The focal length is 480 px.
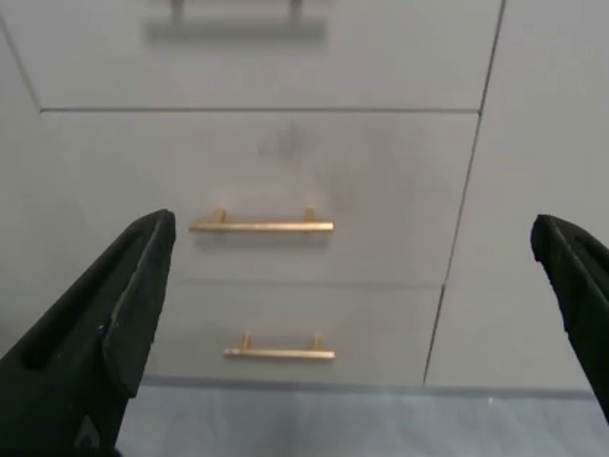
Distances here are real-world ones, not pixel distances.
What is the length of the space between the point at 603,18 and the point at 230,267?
42.2 cm

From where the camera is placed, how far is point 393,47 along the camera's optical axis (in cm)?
37.5

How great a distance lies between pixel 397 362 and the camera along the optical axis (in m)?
0.659

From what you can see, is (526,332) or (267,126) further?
(526,332)

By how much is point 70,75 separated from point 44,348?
39.1cm

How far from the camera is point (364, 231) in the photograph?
50.1 centimetres

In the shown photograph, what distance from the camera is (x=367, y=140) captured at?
431mm

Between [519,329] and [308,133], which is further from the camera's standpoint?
[519,329]

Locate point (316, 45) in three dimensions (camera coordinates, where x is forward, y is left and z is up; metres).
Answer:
(0.380, -0.010, 0.144)

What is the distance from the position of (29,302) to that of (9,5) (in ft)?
1.327

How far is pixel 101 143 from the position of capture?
1.496 feet

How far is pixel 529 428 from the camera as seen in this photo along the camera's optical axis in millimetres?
743

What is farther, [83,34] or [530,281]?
[530,281]

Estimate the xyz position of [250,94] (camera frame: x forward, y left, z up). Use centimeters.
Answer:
(41.1, 4.5, 11.4)

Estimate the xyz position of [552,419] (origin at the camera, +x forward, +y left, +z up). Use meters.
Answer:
(0.753, -0.405, -0.313)

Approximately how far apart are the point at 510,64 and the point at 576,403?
0.650m

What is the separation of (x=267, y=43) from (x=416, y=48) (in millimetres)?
117

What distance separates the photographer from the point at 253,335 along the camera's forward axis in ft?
2.097

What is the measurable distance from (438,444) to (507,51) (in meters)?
0.600

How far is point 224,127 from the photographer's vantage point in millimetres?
434

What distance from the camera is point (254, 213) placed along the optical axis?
49.7 centimetres
